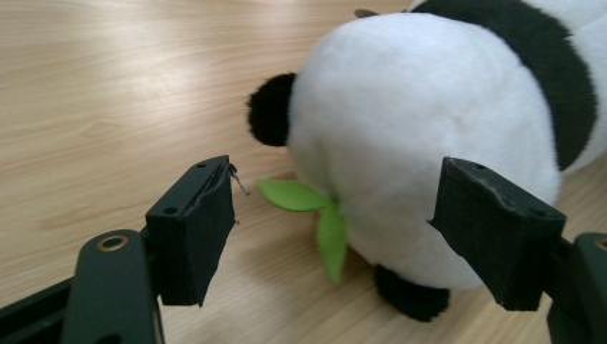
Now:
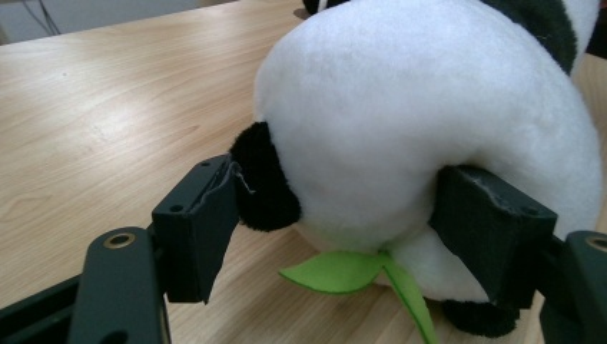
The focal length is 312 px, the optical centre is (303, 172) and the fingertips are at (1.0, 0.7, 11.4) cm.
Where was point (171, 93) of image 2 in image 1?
[229, 63]
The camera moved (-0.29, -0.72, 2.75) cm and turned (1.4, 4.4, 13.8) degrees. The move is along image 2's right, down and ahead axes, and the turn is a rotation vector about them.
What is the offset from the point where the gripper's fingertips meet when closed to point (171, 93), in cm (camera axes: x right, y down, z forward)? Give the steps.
Same point in image 1: (229, 63)
Lens distortion: small
Corrected for the turn = (229, 63) rotated by (-1.4, -4.4, -13.8) degrees = (180, 93)
Disparity in x = 180 − 171 = 9 px, too small to triangulate
Estimated depth ≈ 23.7 cm
Right of the camera = (x − centre x) × depth ÷ focal length = (171 − 303) × 23.7 ÷ 312 = -10.0 cm
Down from the camera = (y − centre y) × depth ÷ focal length = (93 − 172) × 23.7 ÷ 312 = -6.0 cm
Offset = (right, down, depth) − fingertips = (-10.0, -6.0, 23.7) − (1.0, 0.7, 11.4) = (-11.0, -6.7, 12.3) cm
Would closing now pinch that exact spot? no
